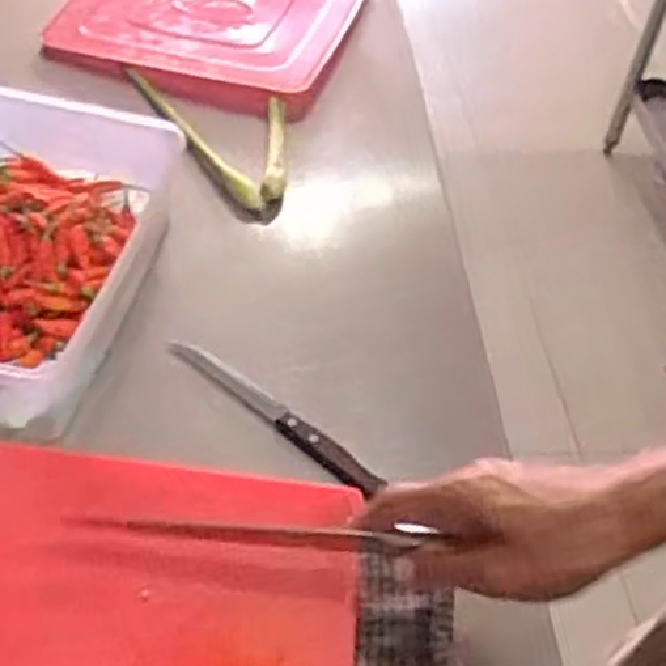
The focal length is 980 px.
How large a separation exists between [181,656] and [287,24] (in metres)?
0.714

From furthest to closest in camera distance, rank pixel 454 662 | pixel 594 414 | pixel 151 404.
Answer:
pixel 594 414
pixel 151 404
pixel 454 662

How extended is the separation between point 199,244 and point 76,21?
1.203 ft

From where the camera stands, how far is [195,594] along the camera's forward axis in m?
0.568

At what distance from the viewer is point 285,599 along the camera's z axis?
573mm

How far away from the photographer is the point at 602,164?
249.2cm

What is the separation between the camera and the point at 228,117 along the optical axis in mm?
954

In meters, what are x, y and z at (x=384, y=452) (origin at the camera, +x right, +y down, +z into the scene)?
(0.036, 0.085, 0.700)

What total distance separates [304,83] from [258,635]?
0.573m

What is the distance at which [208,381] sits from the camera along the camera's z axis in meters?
0.705

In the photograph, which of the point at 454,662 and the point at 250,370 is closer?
the point at 454,662

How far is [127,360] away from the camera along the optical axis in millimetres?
706

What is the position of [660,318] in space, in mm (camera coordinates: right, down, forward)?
(664, -29, 2016)

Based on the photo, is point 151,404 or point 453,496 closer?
point 453,496

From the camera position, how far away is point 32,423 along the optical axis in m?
0.648

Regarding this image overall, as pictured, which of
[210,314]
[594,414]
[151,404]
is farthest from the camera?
[594,414]

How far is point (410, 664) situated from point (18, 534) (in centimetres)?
24.1

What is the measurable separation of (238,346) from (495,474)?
28.3cm

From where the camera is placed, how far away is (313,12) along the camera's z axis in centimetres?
106.3

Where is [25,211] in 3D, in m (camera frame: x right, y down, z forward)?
(-0.233, -0.092, 0.732)

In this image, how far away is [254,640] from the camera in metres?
0.555

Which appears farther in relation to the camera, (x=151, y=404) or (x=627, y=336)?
(x=627, y=336)

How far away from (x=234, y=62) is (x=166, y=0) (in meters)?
0.128
